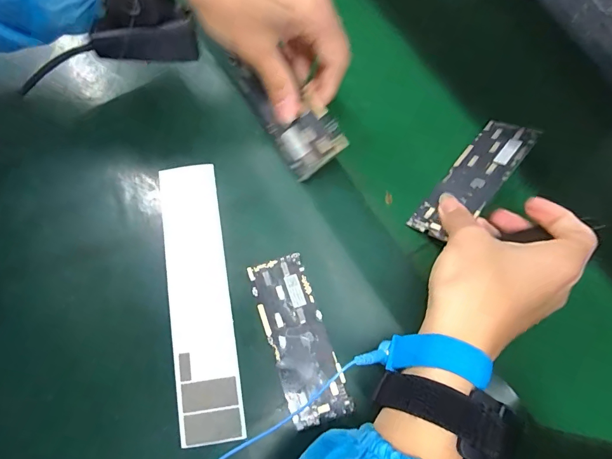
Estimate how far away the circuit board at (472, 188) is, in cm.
32.0
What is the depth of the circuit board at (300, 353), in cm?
29.0
